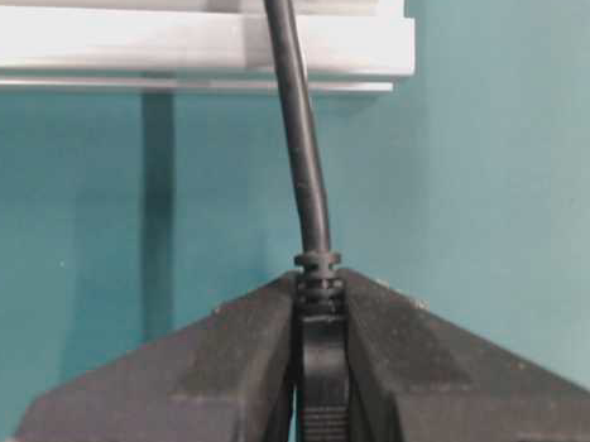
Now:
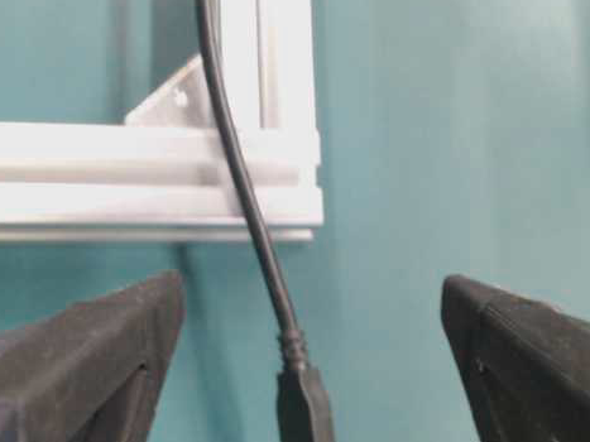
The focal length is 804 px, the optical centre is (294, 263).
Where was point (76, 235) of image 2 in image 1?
[32, 81]
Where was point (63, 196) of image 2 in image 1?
[0, 23]
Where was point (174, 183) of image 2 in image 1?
[179, 2]
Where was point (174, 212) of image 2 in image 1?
[178, 52]
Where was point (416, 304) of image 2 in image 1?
[537, 189]
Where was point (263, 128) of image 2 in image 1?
out of view
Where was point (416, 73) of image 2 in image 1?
out of view
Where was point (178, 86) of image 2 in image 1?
out of view
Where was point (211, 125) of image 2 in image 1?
out of view
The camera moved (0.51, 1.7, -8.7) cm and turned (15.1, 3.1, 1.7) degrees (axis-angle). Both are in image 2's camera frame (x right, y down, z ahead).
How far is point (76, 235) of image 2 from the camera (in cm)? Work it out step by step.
In image 1: (32, 81)
Lens distortion: small
Corrected for the turn = (32, 81) rotated by (-15.1, -3.1, -1.7) degrees = (-13, 303)
Shift in x = -13 - 76 = -89 px
Pixels from centre = -13 - 294 = -307 px
Depth = (focal length * move right - pixels from centre * move ahead) / shift = (804 * 0.51 - (-307) * (-8.7)) / (-89) = (410.04 - 2670.9) / (-89) = -2260.86 / (-89) = 25.4 cm
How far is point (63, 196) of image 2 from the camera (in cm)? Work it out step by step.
In image 1: (0, 23)
Lens distortion: small
Corrected for the turn = (0, 23) rotated by (-15.1, -3.1, -1.7) degrees = (-41, 248)
Shift in x = -41 - 63 = -104 px
Pixels from centre = -41 - 294 = -335 px
Depth = (focal length * move right - pixels from centre * move ahead) / shift = (804 * 0.51 - (-335) * (-8.7)) / (-104) = (410.04 - 2914.5) / (-104) = -2504.46 / (-104) = 24.1 cm
